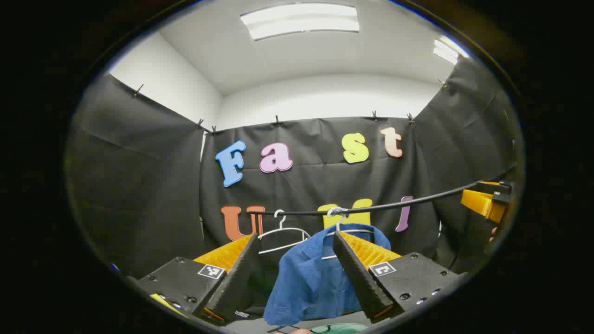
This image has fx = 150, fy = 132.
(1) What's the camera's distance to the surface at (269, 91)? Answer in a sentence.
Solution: The camera is separated from the surface at (269, 91) by 198.4 centimetres.
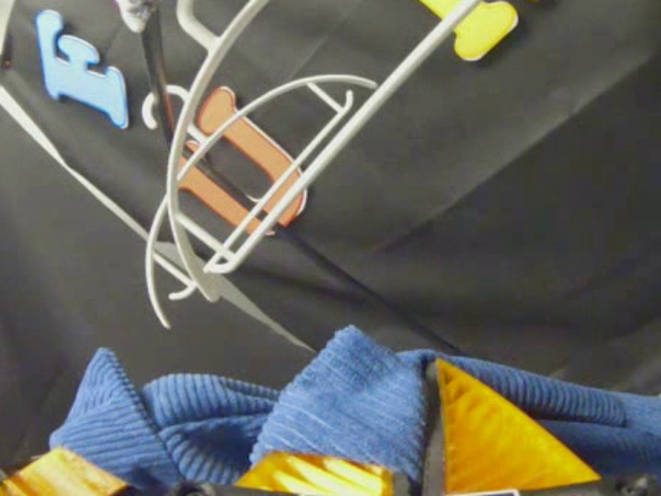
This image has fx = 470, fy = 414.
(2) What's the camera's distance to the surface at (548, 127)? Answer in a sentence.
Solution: The camera is separated from the surface at (548, 127) by 62.4 centimetres.
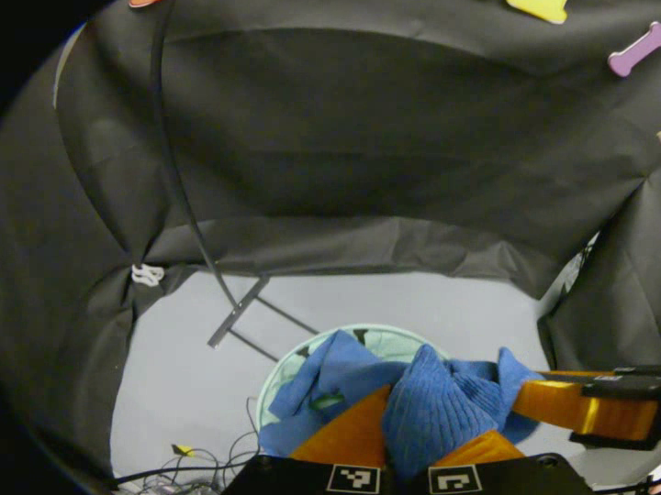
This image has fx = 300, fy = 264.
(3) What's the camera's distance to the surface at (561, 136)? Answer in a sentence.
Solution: The camera is separated from the surface at (561, 136) by 47.6 centimetres.
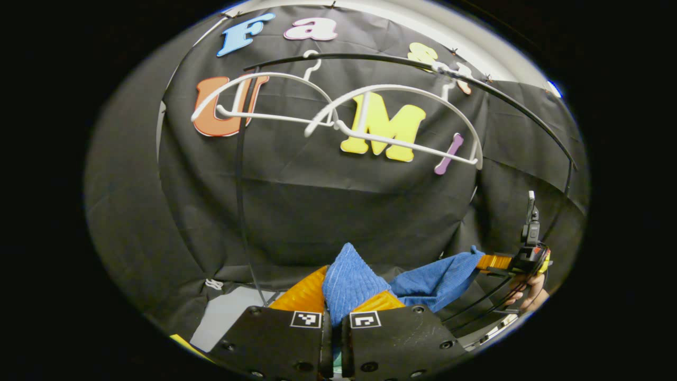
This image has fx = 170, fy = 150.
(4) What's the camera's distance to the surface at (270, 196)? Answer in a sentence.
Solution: The camera is separated from the surface at (270, 196) by 60.2 centimetres.
